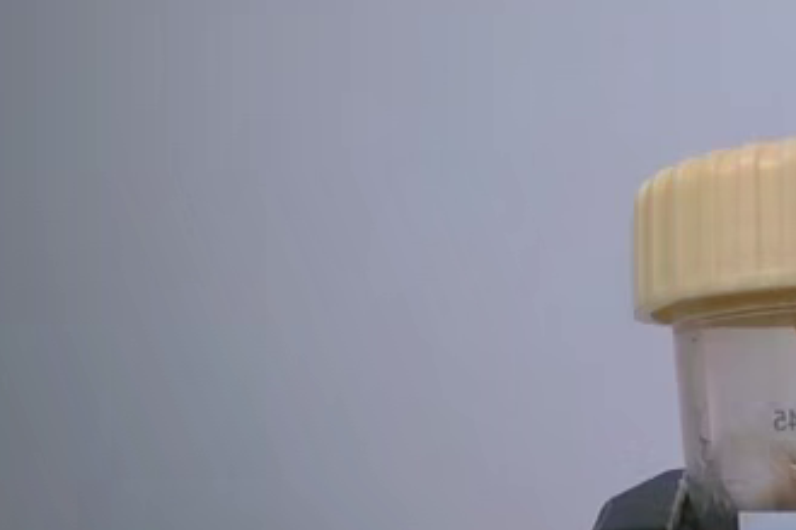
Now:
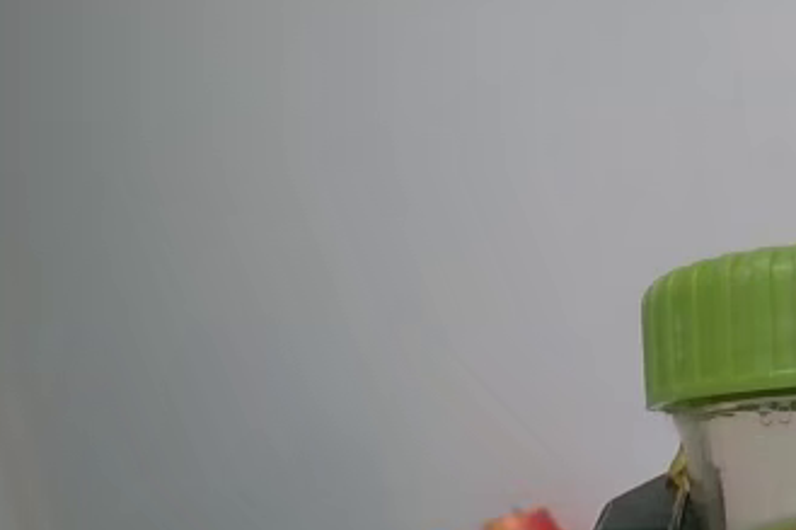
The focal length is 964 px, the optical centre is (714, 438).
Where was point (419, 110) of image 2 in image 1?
[365, 276]
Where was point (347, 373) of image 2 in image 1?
[323, 529]
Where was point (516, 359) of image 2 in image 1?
[485, 504]
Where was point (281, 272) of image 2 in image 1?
[249, 436]
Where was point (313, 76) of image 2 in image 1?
[259, 251]
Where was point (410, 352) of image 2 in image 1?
[382, 504]
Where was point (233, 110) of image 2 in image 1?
[186, 287]
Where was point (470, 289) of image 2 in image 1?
[433, 441]
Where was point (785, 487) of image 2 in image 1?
moved
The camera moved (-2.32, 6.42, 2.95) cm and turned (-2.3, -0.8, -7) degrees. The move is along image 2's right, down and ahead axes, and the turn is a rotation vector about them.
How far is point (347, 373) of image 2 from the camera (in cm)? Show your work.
Same point in image 1: (323, 529)
Lens distortion: small
Corrected for the turn = (323, 529) rotated by (2.3, 0.8, 7) degrees = (334, 443)
Shift in y = 443 − 373 = 70 px
Pixels from centre = 443 − 438 = 5 px
Depth = (focal length × move down − pixels from centre × move ahead) / shift = (964 × 6.42 − 5 × 2.95) / 70 = (6188.88 − 14.75) / 70 = 6174.13 / 70 = 88.2 cm
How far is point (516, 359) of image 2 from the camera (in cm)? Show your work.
Same point in image 1: (485, 504)
Lens distortion: small
Corrected for the turn = (485, 504) rotated by (2.3, 0.8, 7) degrees = (495, 438)
Shift in y = 438 − 359 = 79 px
Pixels from centre = 438 − 438 = 0 px
Depth = (focal length × move down − pixels from centre × move ahead) / shift = (964 × 6.42 − 0 × 2.95) / 79 = (6188.88 − 0) / 79 = 6188.88 / 79 = 78.3 cm
